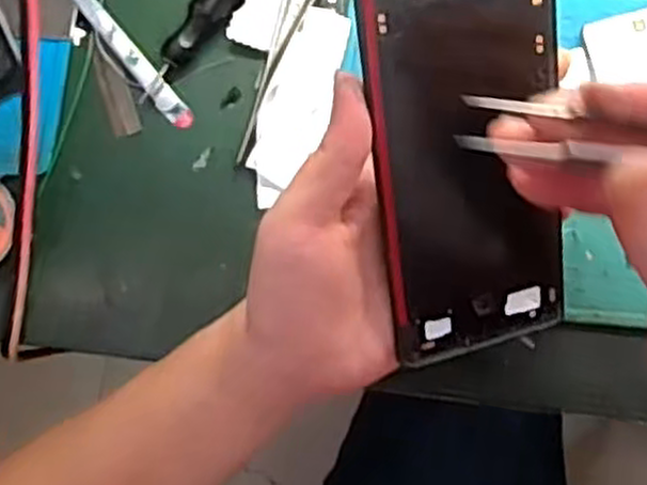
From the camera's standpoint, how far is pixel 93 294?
40.9 centimetres

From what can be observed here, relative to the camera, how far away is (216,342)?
0.35m

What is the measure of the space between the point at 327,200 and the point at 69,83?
19.2 centimetres

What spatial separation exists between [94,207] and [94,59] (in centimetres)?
7.4

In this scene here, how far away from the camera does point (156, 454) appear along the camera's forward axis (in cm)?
36.0

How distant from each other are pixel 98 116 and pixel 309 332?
0.17 m

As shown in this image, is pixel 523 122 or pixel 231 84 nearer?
pixel 523 122

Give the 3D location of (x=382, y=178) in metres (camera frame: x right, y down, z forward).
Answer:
(0.022, -0.023, 0.299)

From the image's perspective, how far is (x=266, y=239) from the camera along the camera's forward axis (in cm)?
30.3

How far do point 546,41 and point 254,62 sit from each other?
169 millimetres

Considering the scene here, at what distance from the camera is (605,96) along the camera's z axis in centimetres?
20.9

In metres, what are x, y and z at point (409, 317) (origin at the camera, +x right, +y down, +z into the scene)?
(0.035, 0.029, 0.327)

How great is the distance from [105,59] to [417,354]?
21.6cm

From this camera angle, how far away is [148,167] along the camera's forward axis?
16.20 inches

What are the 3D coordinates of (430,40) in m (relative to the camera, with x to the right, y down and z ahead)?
(0.039, -0.073, 0.287)

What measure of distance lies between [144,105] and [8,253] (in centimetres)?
9.1

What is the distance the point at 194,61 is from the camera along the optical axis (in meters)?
0.41

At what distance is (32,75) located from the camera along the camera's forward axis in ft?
1.25

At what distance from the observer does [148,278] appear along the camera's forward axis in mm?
405
